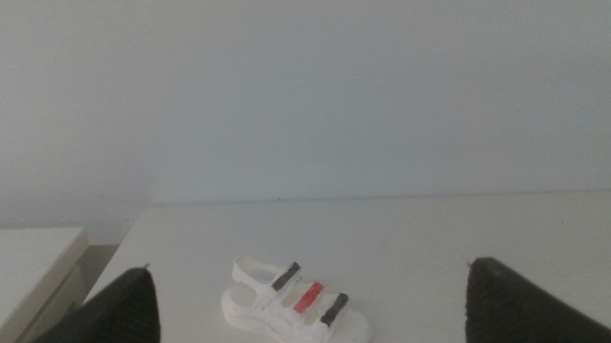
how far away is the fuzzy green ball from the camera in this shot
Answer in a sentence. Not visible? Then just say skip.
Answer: skip
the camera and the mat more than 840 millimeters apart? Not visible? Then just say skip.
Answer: skip
